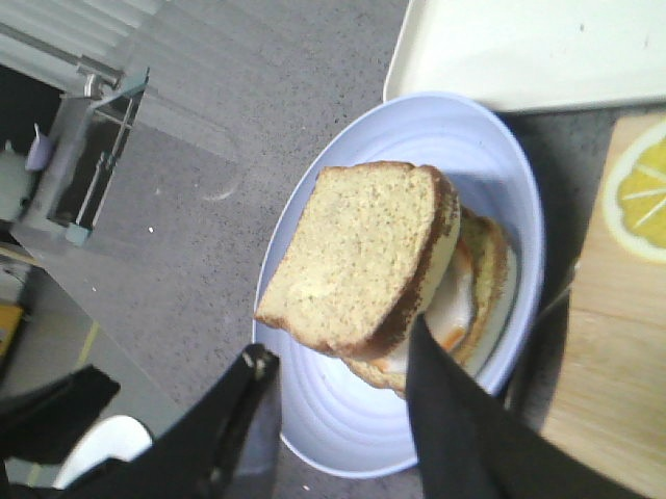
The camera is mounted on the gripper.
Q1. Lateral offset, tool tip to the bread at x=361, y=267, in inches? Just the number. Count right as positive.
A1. +0.5

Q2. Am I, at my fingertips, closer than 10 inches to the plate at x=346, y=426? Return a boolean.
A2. true

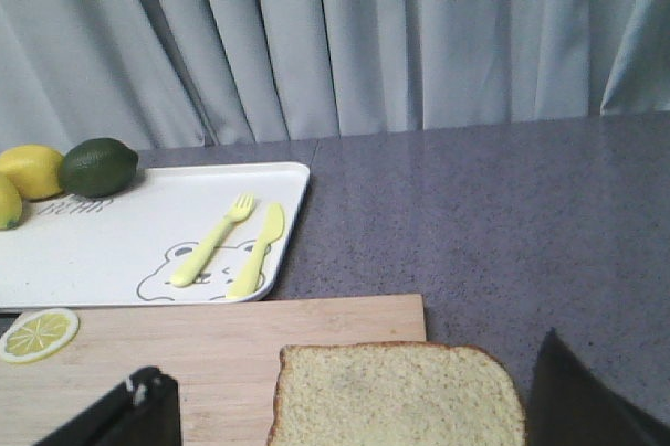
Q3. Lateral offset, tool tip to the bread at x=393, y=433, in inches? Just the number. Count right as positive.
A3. +1.0

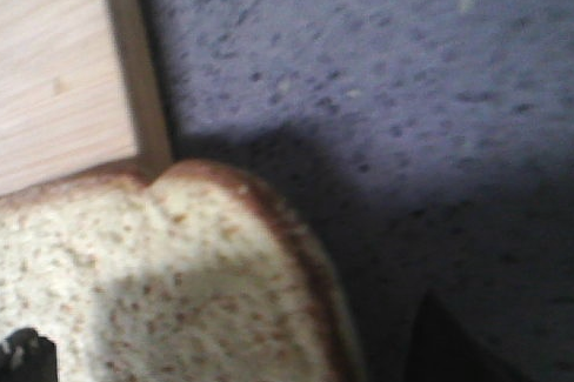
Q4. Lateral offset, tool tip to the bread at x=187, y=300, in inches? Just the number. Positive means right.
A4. -0.4

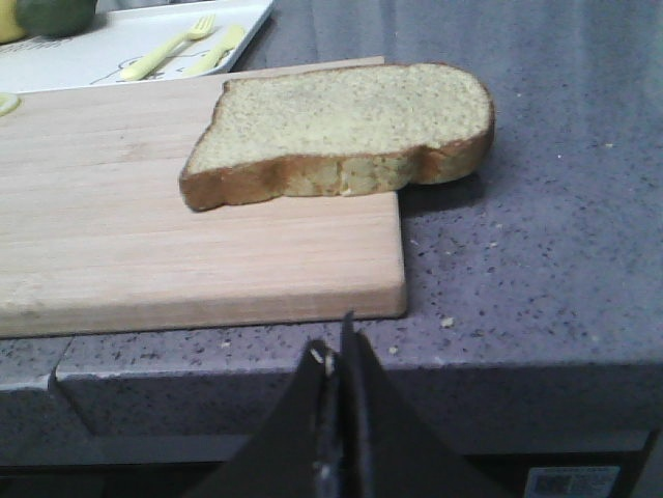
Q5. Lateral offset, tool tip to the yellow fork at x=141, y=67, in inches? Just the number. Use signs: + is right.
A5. -6.4

